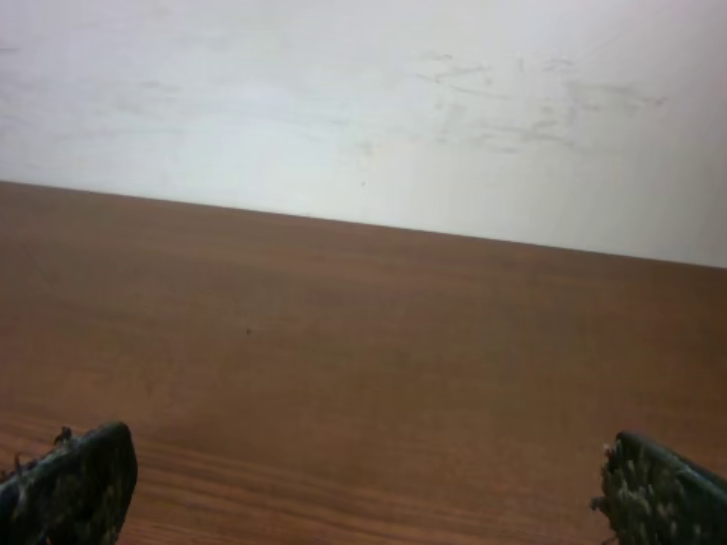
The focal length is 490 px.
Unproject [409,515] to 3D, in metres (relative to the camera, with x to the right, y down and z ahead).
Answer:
(0.026, 0.137, 0.276)

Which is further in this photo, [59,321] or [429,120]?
[429,120]

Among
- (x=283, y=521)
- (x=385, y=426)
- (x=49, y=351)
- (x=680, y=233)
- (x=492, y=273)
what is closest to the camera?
(x=283, y=521)

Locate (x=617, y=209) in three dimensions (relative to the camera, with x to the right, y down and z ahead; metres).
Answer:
(0.305, -0.076, 0.581)

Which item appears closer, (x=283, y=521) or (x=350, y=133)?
(x=283, y=521)

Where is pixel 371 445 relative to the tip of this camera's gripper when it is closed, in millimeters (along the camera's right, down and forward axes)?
(3, 78, 224)

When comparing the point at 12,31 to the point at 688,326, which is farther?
the point at 12,31

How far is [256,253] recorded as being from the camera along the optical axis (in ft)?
1.793

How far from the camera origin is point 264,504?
10.93 inches

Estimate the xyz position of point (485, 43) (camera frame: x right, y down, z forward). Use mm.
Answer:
(130, -245, 519)

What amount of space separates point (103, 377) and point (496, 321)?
328mm

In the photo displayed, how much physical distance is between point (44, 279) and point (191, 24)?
12.53 inches

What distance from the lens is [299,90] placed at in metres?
0.573

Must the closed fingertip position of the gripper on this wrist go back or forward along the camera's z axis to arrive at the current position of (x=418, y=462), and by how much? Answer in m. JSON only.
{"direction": "forward", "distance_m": 0.215}

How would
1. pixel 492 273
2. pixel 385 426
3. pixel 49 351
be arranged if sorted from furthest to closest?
pixel 492 273, pixel 49 351, pixel 385 426

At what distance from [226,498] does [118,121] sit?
20.68 inches

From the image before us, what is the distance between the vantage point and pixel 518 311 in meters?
0.474

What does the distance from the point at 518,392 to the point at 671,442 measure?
10.6cm

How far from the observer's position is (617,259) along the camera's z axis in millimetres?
590

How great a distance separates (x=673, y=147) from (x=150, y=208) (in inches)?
24.91

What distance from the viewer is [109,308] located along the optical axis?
438 mm

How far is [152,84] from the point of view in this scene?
596 mm

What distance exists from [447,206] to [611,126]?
0.203m

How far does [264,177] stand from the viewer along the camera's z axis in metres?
0.632

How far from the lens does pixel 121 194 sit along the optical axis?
2.217ft

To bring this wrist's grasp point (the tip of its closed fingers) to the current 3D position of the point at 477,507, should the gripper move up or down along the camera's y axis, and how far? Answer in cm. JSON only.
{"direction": "down", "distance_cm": 10.2}

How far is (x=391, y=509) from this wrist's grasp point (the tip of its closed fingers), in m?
0.211
